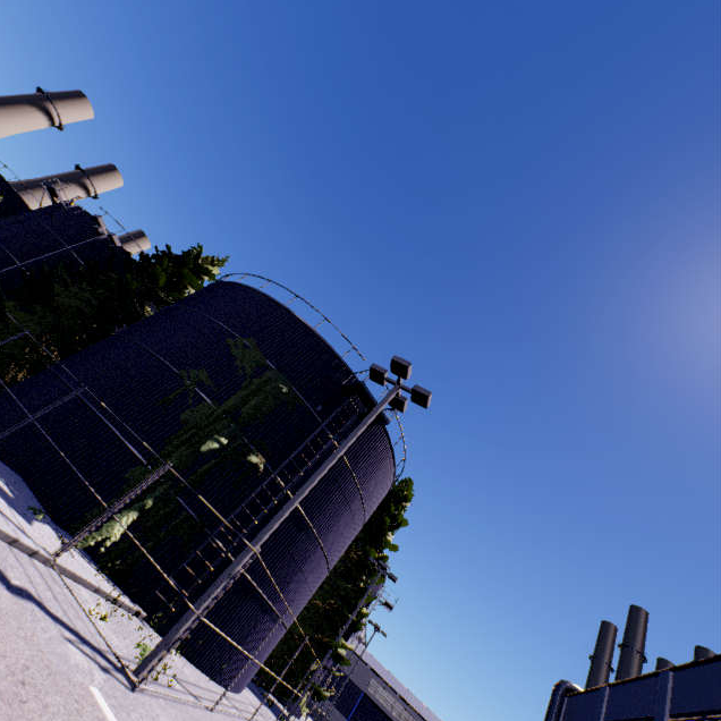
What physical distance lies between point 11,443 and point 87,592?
7004mm

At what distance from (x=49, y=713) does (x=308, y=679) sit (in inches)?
941

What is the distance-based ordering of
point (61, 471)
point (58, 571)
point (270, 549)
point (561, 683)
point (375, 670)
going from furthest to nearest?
1. point (375, 670)
2. point (561, 683)
3. point (270, 549)
4. point (61, 471)
5. point (58, 571)

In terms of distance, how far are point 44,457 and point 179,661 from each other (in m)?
8.14

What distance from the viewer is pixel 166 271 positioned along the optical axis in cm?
2451

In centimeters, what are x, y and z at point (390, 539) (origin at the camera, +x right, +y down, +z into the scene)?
(258, 1531, 3096)

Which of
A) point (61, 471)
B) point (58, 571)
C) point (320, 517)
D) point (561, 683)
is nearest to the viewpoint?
point (58, 571)

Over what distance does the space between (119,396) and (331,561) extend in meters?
12.9

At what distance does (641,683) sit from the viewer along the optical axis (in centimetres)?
2319

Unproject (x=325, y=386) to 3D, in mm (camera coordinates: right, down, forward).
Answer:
(-1659, 1266, 17509)

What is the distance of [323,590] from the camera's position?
84.8ft

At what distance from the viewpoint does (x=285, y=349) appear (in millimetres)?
17382

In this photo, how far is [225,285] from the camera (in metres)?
20.7

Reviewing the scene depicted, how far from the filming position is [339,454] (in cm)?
1088

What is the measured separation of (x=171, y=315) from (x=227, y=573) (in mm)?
13905

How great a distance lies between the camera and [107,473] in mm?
12579

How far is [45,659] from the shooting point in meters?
5.52

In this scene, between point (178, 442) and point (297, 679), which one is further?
point (297, 679)

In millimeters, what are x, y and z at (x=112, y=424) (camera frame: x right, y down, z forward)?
(-9253, 2422, 13534)

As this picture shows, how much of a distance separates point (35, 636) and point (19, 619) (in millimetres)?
372

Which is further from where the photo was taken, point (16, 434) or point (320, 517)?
point (320, 517)

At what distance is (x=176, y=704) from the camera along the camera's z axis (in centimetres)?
828

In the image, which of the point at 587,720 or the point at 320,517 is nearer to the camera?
the point at 320,517
